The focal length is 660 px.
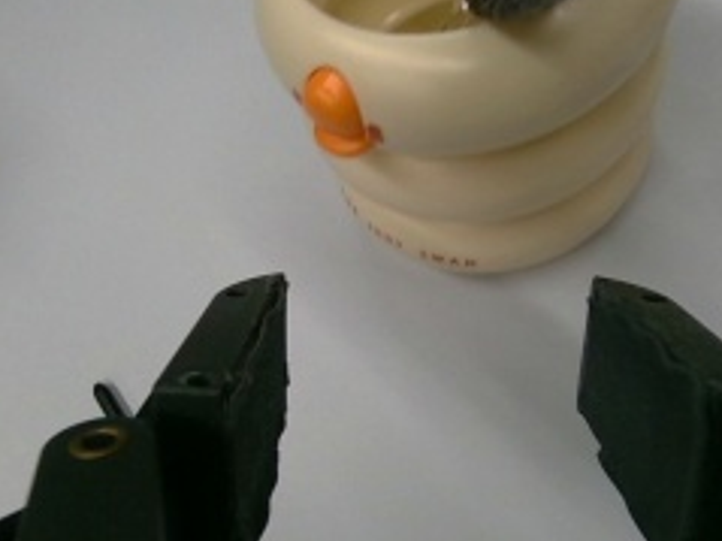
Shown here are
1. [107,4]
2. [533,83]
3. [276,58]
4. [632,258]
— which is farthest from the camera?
[107,4]

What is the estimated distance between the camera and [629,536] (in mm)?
173

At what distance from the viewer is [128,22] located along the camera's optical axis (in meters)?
0.322

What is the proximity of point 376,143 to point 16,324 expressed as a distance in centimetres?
18.9

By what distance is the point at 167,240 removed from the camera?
0.851ft

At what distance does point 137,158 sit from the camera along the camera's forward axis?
0.927ft

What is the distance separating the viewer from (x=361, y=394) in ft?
0.691

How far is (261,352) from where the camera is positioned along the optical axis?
0.280 ft

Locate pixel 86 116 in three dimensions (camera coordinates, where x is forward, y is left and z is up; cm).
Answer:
(30.4, 12.6, 7.1)

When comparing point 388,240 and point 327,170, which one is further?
point 327,170

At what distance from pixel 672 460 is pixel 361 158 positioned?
11.4 cm

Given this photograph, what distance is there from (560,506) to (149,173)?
20.3 centimetres

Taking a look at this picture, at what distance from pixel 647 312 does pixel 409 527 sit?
12.5 centimetres

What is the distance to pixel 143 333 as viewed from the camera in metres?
0.245

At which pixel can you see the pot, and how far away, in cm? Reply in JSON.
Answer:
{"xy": [502, 98], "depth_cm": 13.5}

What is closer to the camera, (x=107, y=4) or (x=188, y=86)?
(x=188, y=86)

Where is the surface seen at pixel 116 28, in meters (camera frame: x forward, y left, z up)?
(0.323, 0.120, 0.118)

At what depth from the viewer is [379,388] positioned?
0.209 m
